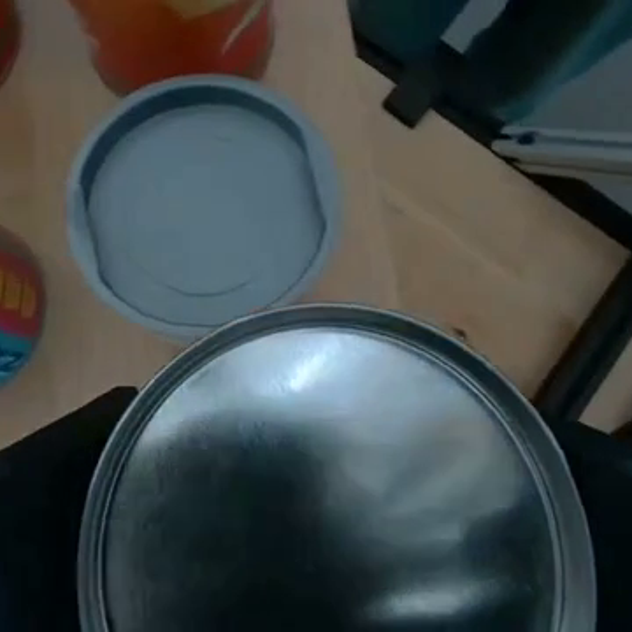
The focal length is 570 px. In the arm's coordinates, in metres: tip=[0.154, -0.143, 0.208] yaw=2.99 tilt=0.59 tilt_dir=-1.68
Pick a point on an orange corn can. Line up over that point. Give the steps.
Orange corn can: at (158, 41)
Going straight down, the gripper lands at: (323, 420)
Offset right in the picture ≈ -0.045 m
Offset up in the picture ≈ 0.115 m
Picture right, in the arm's axes = (cos(yaw), sin(yaw)) = (cos(2.99), sin(2.99)) = (-0.989, 0.151)
Picture up, in the arm's axes = (-sin(yaw), cos(yaw)) = (-0.151, -0.989)
Move = offset right × picture right + offset up × picture up = -0.045 × (-0.989, 0.151) + 0.115 × (-0.151, -0.989) = (0.027, -0.121) m
Goal = tip + move = (0.154, -0.143) + (0.027, -0.121) = (0.181, -0.264) m
Distance to move = √(0.027² + (-0.121)²) = 0.124 m
Already lined up (within 0.02 m)? 0.124 ≥ 0.02, so no
